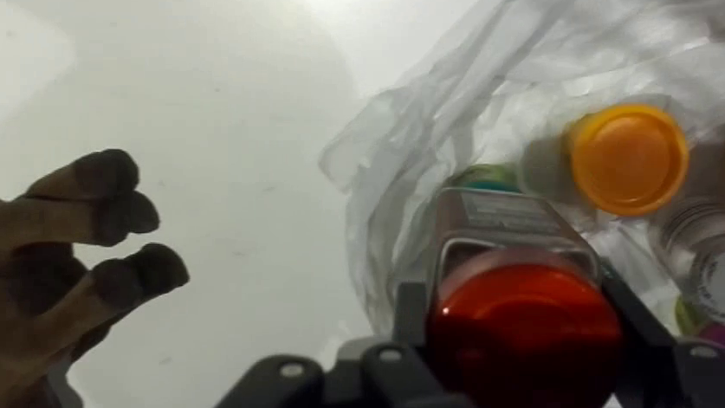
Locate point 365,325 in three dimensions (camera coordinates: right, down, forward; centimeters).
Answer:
(0.2, 7.9, 40.8)

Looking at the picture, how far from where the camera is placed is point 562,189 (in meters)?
0.339

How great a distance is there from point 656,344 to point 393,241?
194mm

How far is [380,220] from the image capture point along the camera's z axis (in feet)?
1.003

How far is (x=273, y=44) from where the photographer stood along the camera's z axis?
0.355m

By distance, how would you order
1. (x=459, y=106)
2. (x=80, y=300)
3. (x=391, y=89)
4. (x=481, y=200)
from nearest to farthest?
(x=481, y=200), (x=459, y=106), (x=391, y=89), (x=80, y=300)

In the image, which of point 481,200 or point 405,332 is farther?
point 481,200

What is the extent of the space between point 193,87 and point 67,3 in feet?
0.271

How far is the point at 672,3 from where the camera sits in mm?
293

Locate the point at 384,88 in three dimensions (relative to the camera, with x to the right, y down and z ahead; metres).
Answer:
(0.012, -0.063, 0.350)

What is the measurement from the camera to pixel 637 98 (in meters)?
0.316

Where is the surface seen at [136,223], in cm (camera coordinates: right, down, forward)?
(-13.9, 1.2, 39.9)

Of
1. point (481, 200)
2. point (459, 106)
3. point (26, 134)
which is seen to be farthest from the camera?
point (26, 134)

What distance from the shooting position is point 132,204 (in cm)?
39.4

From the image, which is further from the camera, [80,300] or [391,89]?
[80,300]

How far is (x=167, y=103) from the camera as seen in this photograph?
0.381 m

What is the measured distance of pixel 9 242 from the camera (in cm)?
37.2

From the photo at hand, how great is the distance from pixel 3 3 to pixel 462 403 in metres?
0.386

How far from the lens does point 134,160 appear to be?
1.306 feet

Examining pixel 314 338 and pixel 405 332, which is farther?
pixel 314 338

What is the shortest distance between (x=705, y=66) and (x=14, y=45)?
14.96 inches

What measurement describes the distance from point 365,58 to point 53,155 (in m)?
0.210

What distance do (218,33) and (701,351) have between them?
304 millimetres
